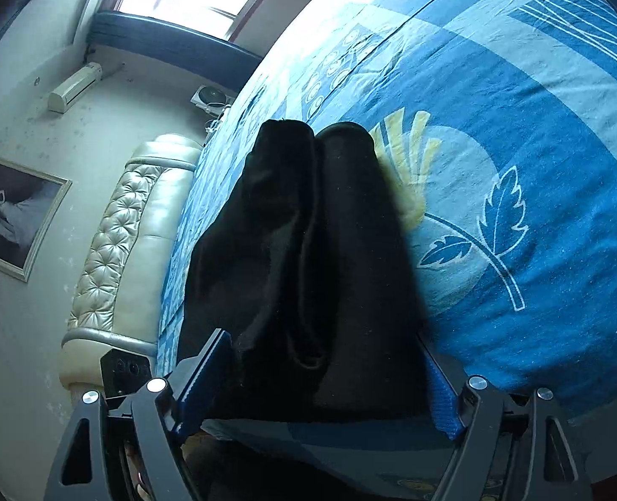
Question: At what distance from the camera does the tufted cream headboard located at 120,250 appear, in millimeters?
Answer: 1213 mm.

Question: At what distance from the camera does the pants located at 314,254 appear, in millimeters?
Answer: 126 mm.

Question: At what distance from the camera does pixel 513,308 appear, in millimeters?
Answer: 70 mm.

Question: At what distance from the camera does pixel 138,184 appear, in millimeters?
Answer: 1472 mm.

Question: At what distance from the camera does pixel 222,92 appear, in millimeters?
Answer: 2460 mm.

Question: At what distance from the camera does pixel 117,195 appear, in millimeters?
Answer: 1385 mm.

